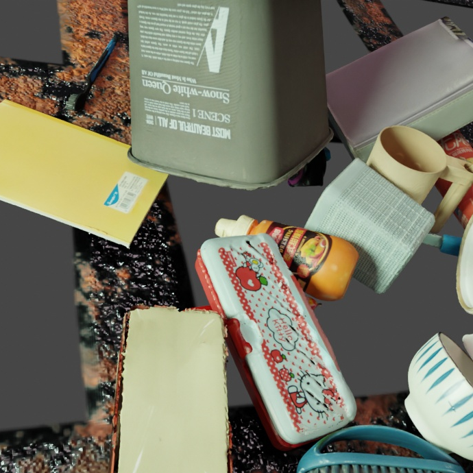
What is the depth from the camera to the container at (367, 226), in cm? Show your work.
Edge pixels: (321, 193), (410, 259)
Physical size across the view: about 12.1 cm
Size in pixels = sqrt((410 - 321)^2 + (259 - 193)^2) = 111 px
Focal length: about 630 px
Depth = focal length * physical size / size in pixels = 630 * 12.1 / 111 = 68.7 cm
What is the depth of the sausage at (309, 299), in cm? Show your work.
Edge pixels: (196, 306), (321, 304)
Physical size across the view: about 12.0 cm
Size in pixels = sqrt((321 - 196)^2 + (306 - 304)^2) = 125 px
Depth = focal length * physical size / size in pixels = 630 * 12.0 / 125 = 60.5 cm
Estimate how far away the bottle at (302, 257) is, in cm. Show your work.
Edge pixels: (214, 230), (355, 268)
Physical size across the view: about 15.0 cm
Size in pixels = sqrt((355 - 214)^2 + (268 - 230)^2) = 146 px
Depth = focal length * physical size / size in pixels = 630 * 15.0 / 146 = 64.7 cm
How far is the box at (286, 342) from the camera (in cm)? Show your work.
Edge pixels: (227, 237), (319, 438)
Physical size across the view: about 19.6 cm
Size in pixels = sqrt((319 - 227)^2 + (438 - 237)^2) = 221 px
Depth = focal length * physical size / size in pixels = 630 * 19.6 / 221 = 55.9 cm
